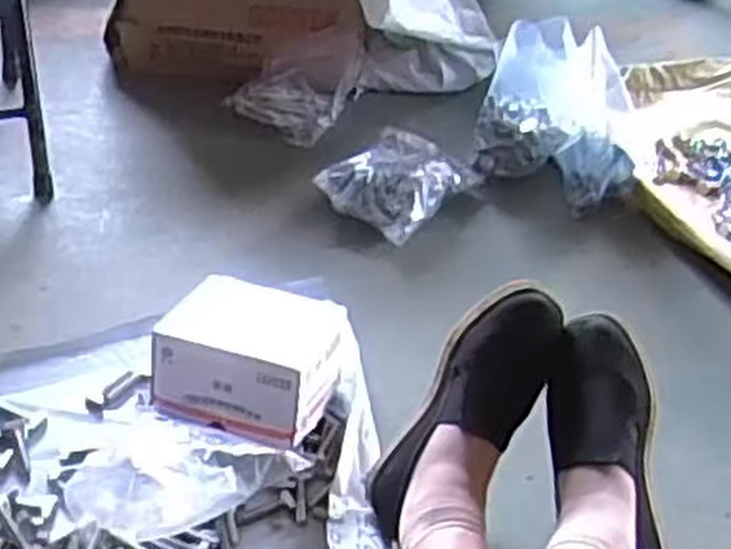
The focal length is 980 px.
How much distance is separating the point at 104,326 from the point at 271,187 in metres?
0.314

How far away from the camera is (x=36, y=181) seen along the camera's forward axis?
4.001ft

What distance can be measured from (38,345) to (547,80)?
0.721 m

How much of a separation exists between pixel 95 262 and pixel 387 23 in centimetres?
49.2

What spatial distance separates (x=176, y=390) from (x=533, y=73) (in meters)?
0.667

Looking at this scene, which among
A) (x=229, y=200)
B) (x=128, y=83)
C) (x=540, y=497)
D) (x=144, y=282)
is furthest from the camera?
(x=128, y=83)

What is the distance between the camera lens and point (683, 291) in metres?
1.181

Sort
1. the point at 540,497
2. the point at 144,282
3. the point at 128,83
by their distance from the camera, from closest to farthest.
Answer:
the point at 540,497 < the point at 144,282 < the point at 128,83

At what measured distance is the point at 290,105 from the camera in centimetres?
141.0

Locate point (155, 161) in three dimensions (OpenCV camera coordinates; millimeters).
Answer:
(-280, -151, 1309)

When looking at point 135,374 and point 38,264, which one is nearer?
point 135,374

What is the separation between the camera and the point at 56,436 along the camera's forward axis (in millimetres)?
912

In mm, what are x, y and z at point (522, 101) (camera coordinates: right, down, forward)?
(210, -232, 1314)

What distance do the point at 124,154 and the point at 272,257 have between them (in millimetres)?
297

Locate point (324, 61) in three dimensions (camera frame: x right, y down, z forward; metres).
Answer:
(-0.060, -0.311, 1.430)

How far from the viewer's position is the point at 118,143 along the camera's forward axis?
4.383 feet

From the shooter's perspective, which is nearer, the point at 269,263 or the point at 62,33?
the point at 269,263

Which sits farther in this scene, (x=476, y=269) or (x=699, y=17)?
(x=699, y=17)

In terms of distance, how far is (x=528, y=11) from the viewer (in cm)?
175.5

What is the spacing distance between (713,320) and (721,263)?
97 millimetres

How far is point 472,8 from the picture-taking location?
167.8 cm

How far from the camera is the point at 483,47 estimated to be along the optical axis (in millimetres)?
1528

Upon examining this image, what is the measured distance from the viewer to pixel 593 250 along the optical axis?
1.224m
